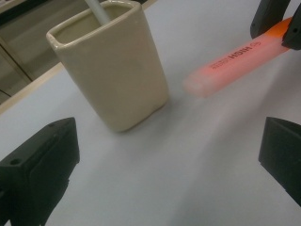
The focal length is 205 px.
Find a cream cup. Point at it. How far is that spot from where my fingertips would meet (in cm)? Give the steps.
Where the fingertips would meet: pixel (165, 126), depth: about 11.4 cm
Cream cup: pixel (113, 66), depth: about 17.0 cm
Ahead = object depth - fingertip depth = 17.0 - 11.4 = 5.6 cm
Right of the fingertips: about -3.9 cm
Down from the fingertips: about -4.7 cm
Distance = sqrt(ahead^2 + right^2 + down^2) = sqrt(5.6^2 + (-3.9)^2 + (-4.7)^2) = 8.3 cm
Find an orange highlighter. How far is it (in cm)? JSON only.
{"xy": [234, 58], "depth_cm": 14.9}
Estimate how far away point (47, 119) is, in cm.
29.0
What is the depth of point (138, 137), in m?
0.21
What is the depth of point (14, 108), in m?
0.35
